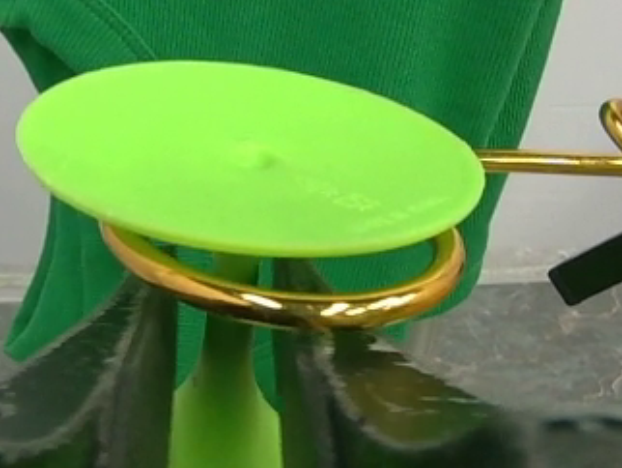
The distance from the camera to the spot at pixel 518,343 is twenty-three inches.
The extra depth of the spot at pixel 433,217 over the spot at pixel 557,428 is three inches.
Of the spot at pixel 391,155 and the spot at pixel 530,327, the shallower in depth is the spot at pixel 391,155.
Measured from the camera, the spot at pixel 254,202 is four inches away.
From where the picture was taken, the spot at pixel 294,331 is about four inches away.
